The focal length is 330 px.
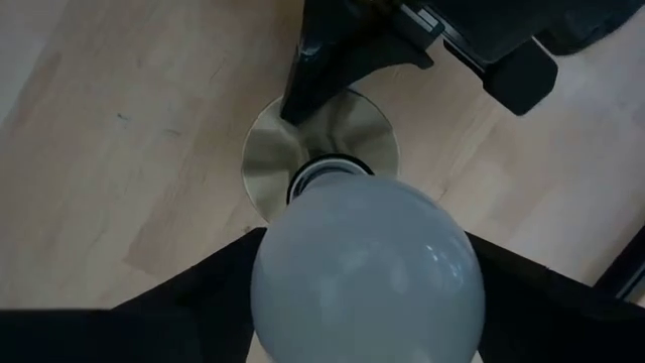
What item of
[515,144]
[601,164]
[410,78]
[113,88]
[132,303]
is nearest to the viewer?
[132,303]

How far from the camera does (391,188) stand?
0.082 m

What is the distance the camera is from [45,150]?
0.610 ft

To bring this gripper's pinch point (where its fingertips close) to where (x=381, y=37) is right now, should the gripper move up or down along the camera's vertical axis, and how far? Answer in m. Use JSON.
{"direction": "up", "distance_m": 0.085}

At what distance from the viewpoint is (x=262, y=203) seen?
0.704ft

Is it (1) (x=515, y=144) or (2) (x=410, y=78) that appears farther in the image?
(1) (x=515, y=144)

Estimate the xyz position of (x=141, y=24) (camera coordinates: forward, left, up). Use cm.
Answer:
(18.0, 10.1, 8.8)

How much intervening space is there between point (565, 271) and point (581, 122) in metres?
0.151

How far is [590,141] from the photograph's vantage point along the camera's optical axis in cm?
28.3

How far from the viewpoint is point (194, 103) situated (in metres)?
0.198

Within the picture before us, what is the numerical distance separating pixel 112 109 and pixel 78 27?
44 mm

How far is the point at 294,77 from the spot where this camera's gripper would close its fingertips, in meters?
0.105

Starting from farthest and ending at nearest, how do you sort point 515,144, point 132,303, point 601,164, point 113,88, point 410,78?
point 601,164, point 515,144, point 410,78, point 113,88, point 132,303

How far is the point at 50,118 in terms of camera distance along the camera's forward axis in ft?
0.597

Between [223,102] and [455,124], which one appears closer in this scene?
[223,102]

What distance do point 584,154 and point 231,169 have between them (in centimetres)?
29.9

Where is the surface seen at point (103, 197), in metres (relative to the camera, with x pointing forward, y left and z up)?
(0.200, 0.136, -0.008)

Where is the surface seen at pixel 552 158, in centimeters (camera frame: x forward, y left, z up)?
(27.8, -19.7, 2.1)

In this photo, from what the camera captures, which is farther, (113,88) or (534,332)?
(113,88)

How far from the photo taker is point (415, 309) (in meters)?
0.069

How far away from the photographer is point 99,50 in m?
0.178

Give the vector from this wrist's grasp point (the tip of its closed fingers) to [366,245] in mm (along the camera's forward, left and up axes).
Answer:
(-38, 1, 5)

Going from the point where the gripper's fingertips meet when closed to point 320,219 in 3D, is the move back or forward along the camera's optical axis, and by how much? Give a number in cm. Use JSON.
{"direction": "back", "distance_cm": 3.3}

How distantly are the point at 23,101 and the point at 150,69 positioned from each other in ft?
0.223

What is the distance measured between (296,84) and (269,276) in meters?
0.124

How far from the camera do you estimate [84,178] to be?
0.639 ft

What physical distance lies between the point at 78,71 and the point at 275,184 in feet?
0.414
